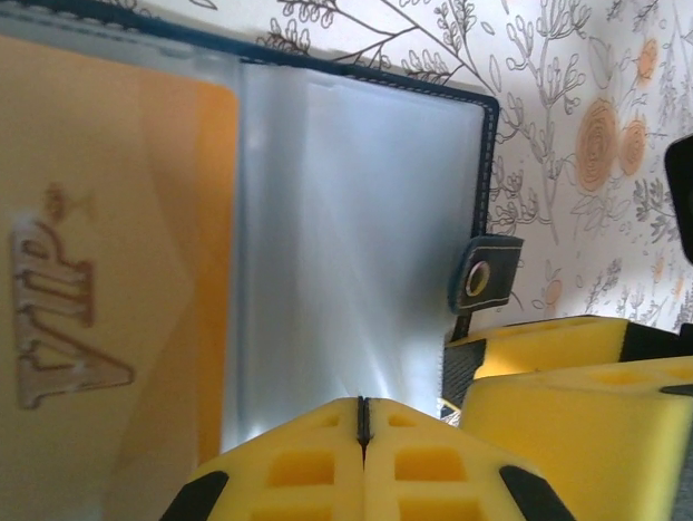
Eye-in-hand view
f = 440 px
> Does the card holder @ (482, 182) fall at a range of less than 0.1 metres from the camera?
nope
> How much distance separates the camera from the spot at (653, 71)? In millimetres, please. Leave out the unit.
205
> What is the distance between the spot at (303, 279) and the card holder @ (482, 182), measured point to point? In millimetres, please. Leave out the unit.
71
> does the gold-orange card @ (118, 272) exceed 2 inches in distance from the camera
yep
